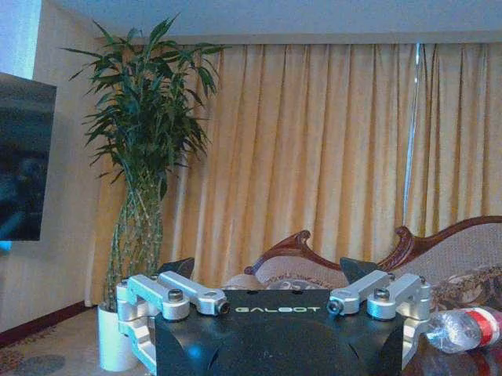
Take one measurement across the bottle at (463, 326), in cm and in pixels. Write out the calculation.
True span ≈ 6.5 cm
Edges: (462, 308), (466, 350)
Apparent span = √((466 - 462)² + (350 - 308)²) = 42 px
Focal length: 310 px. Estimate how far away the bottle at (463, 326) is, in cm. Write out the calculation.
Distance = focal length × true span / apparent span = 310 × 6.5 / 42 = 48.0 cm
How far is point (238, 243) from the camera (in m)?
2.489
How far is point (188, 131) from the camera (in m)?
1.894
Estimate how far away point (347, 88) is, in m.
2.388
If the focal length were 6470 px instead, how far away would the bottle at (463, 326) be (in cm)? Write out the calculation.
Distance = focal length × true span / apparent span = 6470 × 6.5 / 42 = 1001.3 cm
